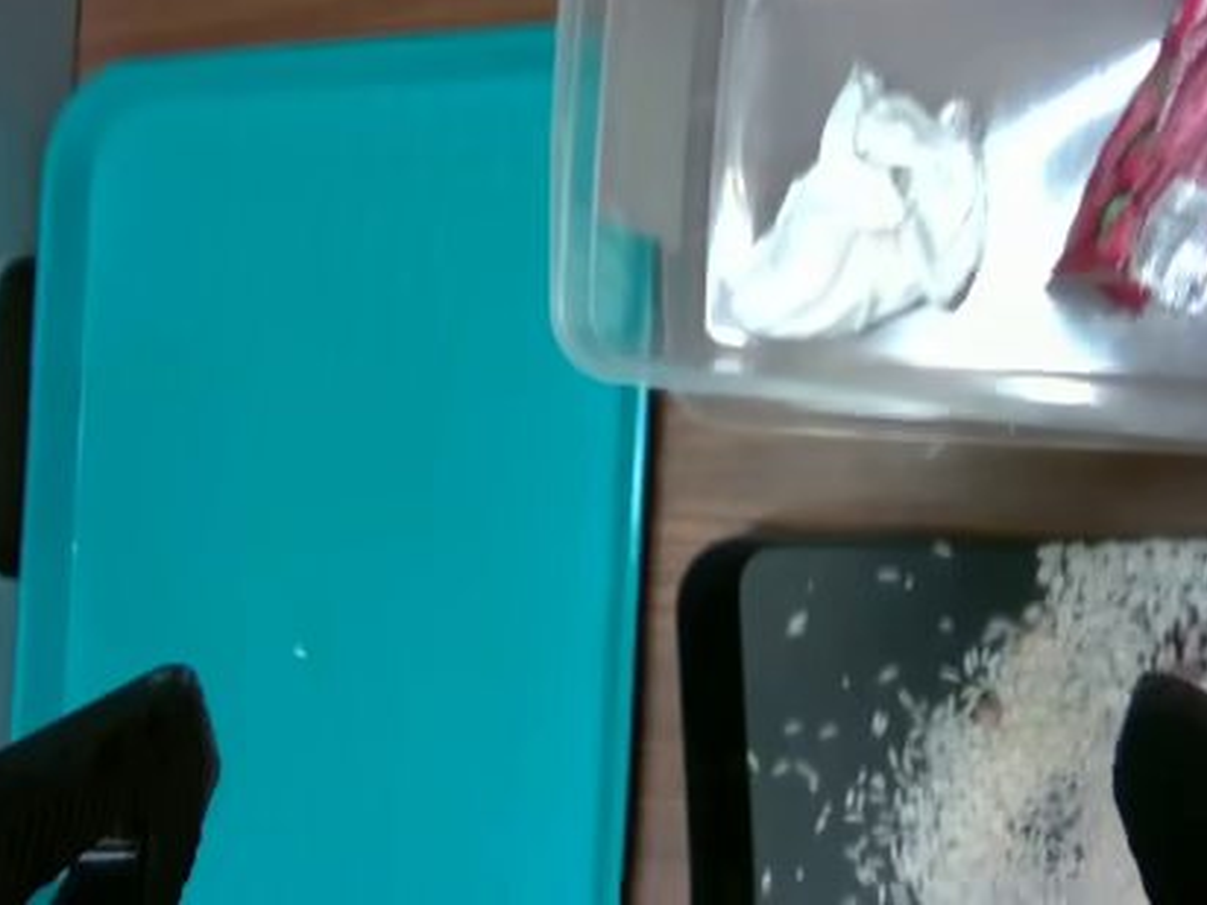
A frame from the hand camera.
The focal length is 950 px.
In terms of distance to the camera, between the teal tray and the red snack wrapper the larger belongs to the teal tray.
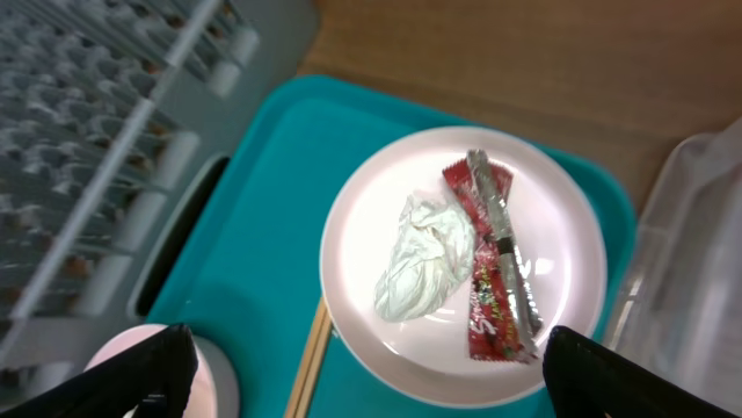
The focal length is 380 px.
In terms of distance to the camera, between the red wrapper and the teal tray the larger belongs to the teal tray.
